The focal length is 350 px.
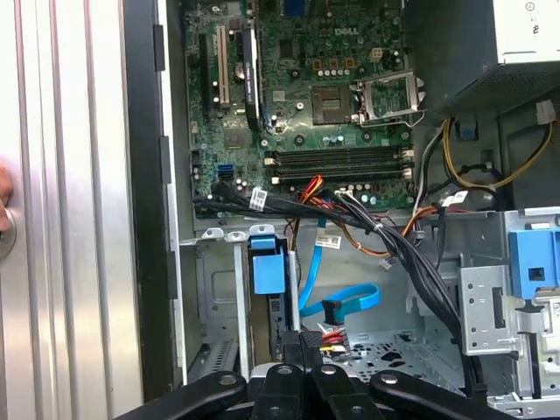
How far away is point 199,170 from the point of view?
0.376m

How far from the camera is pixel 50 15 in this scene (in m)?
0.399

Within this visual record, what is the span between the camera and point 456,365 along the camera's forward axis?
1.030ft

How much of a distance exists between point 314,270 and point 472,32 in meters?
0.241

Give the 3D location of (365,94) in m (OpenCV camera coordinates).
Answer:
(0.096, -0.131, 0.378)

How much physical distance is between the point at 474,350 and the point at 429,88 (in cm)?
25.0

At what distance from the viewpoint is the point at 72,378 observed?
39.1cm

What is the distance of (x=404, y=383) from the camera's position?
103 mm

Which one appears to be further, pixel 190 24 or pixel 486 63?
pixel 190 24

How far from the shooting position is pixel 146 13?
8.86 inches

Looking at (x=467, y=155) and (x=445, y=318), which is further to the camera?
(x=467, y=155)

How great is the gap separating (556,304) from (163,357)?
26.8 cm

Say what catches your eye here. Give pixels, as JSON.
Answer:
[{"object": "loose flat blue cable", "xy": [350, 298]}]

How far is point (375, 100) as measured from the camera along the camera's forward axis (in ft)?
1.261

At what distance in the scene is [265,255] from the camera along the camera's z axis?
24.4 centimetres

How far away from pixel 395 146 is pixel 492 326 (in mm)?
207

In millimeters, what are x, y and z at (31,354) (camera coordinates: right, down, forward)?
(-279, 160, 390)

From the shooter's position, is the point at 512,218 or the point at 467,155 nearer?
the point at 512,218
